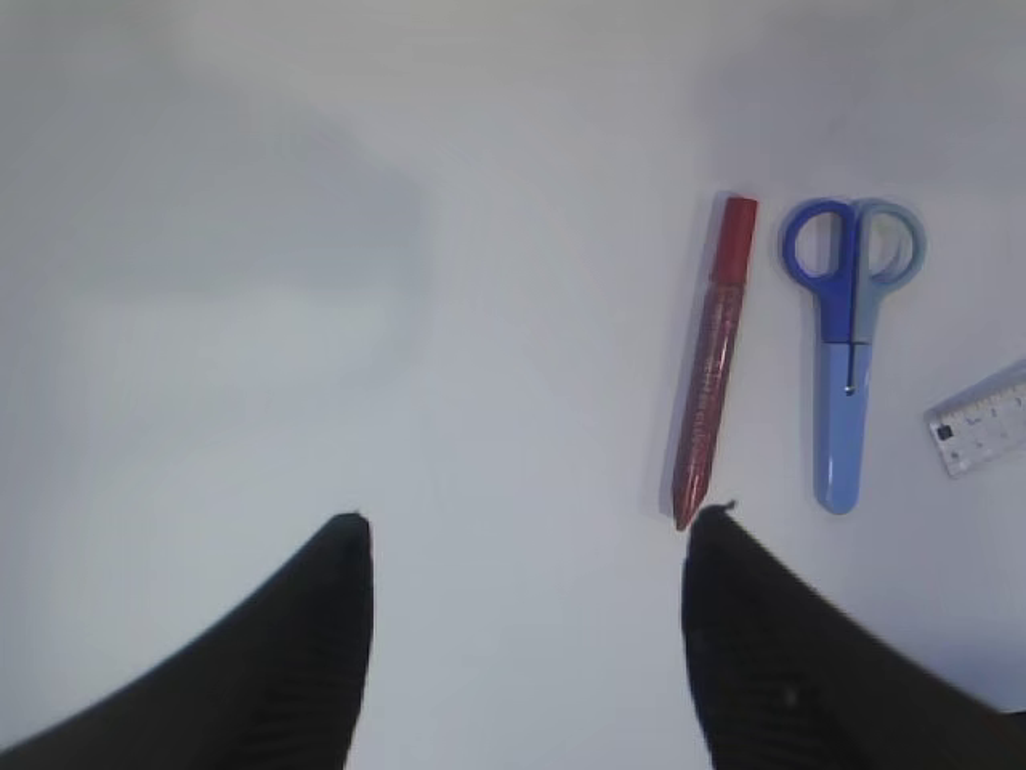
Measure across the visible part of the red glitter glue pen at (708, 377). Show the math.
True span ≈ 13.0 cm
Edge pixels: (681, 530), (742, 197)
Span in the image = sqrt((742 - 681)^2 + (530 - 197)^2) = 339 px
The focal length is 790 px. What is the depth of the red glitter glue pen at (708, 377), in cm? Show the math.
Distance from the camera = focal length * true span / span in the image = 790 * 13.0 / 339 = 30.3 cm
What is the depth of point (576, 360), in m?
0.314
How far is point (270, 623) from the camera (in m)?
0.086
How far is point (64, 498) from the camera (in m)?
0.316
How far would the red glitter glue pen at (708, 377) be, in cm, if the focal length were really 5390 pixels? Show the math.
Distance from the camera = focal length * true span / span in the image = 5390 * 13.0 / 339 = 206.7 cm
